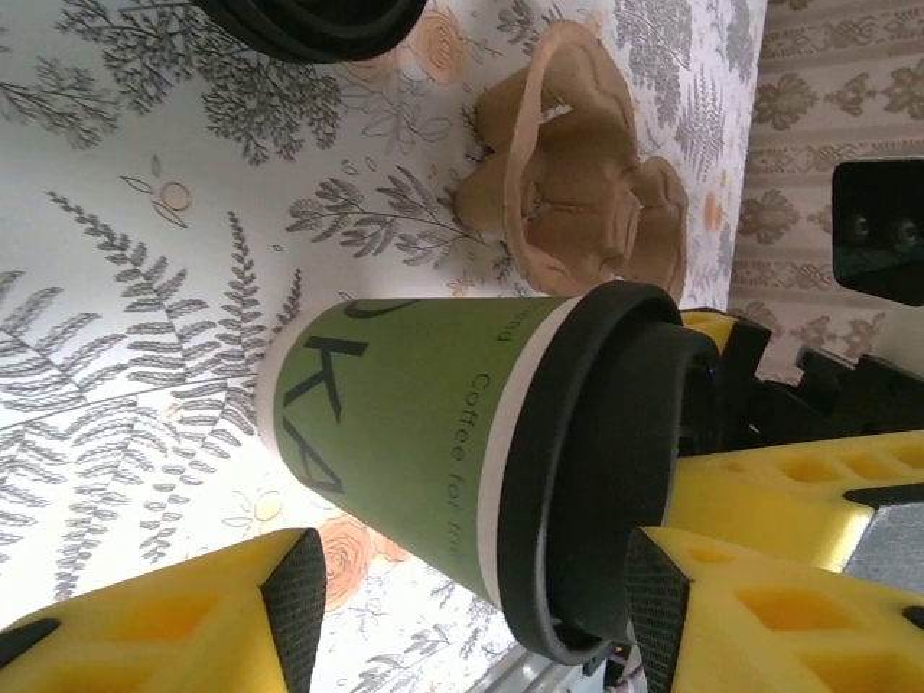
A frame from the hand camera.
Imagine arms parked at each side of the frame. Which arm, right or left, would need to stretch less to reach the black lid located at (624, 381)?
right
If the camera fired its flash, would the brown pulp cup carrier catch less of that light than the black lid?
yes
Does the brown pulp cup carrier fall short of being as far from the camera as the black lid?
no
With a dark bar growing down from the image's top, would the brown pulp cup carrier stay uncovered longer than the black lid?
no
